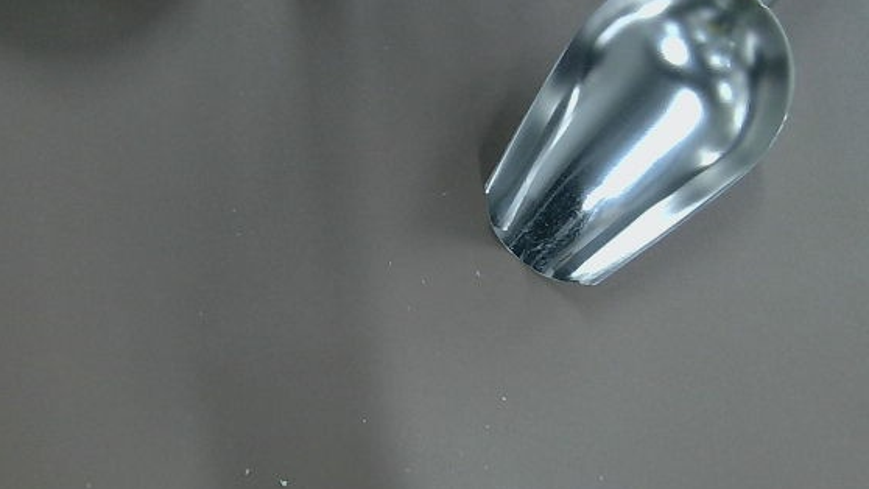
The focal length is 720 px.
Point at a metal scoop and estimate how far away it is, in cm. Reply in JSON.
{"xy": [639, 131], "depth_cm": 33.2}
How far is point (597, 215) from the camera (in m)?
0.337
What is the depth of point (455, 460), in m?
0.363
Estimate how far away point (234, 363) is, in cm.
36.7
